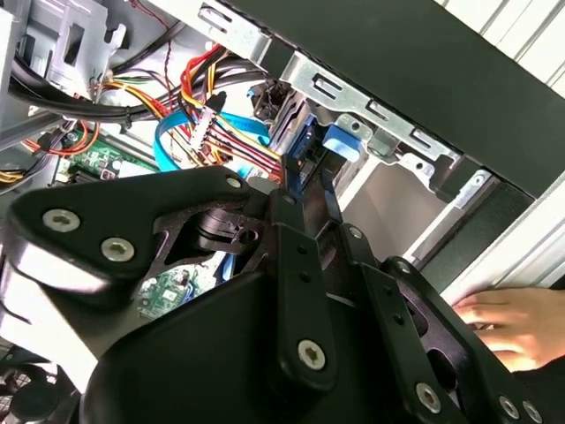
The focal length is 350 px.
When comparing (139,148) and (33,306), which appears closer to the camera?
(33,306)

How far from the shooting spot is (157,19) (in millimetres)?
269

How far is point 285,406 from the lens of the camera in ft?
0.202

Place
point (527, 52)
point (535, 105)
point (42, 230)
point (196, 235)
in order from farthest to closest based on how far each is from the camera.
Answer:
1. point (527, 52)
2. point (535, 105)
3. point (196, 235)
4. point (42, 230)

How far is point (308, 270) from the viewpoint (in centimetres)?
8.7

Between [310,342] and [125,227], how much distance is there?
0.045 meters

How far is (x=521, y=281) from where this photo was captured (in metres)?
0.392

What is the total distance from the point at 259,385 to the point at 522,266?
42.0 cm

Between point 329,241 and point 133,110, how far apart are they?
0.191m

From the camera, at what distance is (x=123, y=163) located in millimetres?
307

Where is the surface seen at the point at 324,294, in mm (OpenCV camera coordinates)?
(10, 20, 82)

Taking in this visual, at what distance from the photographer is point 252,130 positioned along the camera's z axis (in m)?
0.202

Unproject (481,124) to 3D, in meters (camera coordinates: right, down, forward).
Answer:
(0.078, -0.033, 0.136)

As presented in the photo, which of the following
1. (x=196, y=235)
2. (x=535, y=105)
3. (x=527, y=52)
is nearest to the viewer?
(x=196, y=235)

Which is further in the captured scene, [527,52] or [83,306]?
[527,52]

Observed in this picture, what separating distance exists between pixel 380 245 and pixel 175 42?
22.0cm

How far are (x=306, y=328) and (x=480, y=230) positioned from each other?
0.123m

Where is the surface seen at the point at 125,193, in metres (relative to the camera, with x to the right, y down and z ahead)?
(-0.037, -0.004, 0.082)

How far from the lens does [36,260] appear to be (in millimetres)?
63

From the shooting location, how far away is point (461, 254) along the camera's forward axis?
0.537 feet

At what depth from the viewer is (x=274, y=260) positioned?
89 mm

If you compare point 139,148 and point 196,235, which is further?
point 139,148

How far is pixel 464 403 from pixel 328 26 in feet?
0.394
